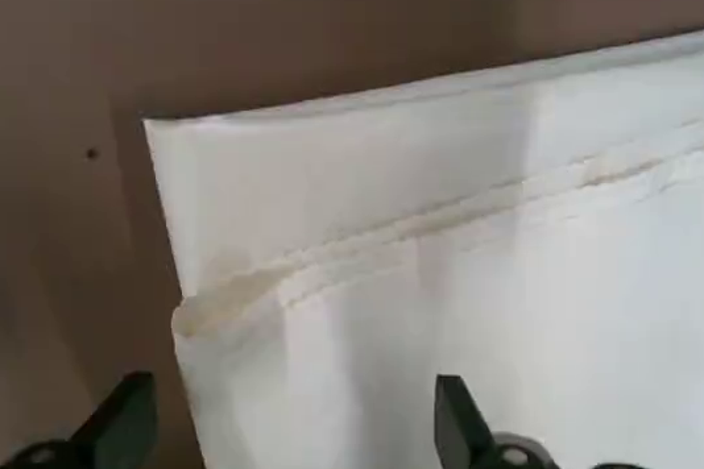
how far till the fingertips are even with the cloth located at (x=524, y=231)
64 millimeters
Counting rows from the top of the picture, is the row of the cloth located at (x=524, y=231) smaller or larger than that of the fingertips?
smaller
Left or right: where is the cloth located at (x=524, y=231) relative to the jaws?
right
